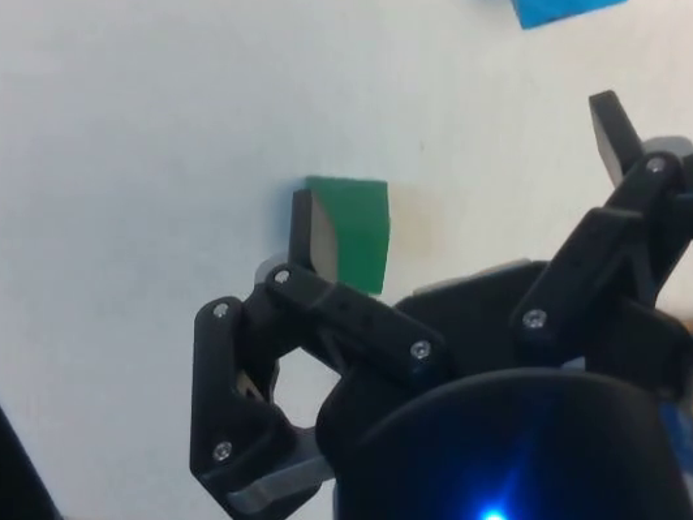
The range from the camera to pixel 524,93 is 444 millimeters.
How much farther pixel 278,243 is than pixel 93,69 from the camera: 70 millimeters.
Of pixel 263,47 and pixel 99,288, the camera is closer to pixel 263,47.
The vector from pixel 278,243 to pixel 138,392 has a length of 182 millimeters.
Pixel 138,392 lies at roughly 601 millimeters from the camera.
